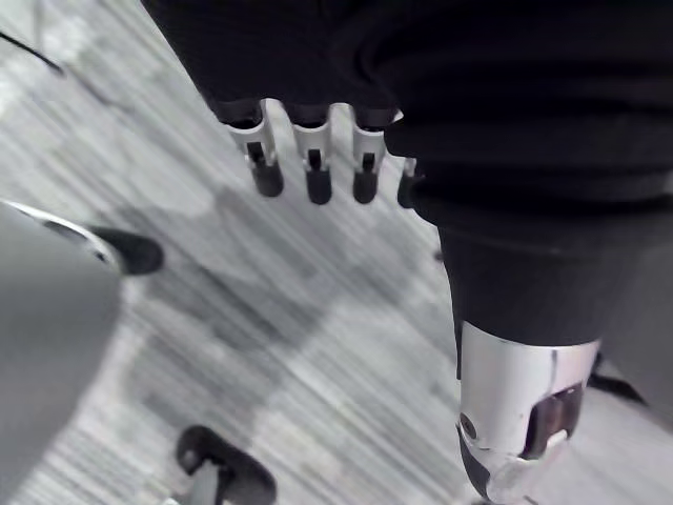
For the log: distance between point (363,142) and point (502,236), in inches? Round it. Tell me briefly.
Straight-line distance, point (363,142) to point (502,236): 4 in.
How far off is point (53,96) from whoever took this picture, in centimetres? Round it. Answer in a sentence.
Point (53,96) lies at roughly 52 cm from the camera.
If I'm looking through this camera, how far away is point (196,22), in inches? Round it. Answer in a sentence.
The distance between the lens and point (196,22) is 3 in.
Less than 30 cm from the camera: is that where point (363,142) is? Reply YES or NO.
YES
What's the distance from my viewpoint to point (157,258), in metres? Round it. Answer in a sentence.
The range from the camera to point (157,258) is 0.54 m.
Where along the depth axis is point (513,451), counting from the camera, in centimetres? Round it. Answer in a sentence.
The z-distance from the camera to point (513,451) is 10 cm.
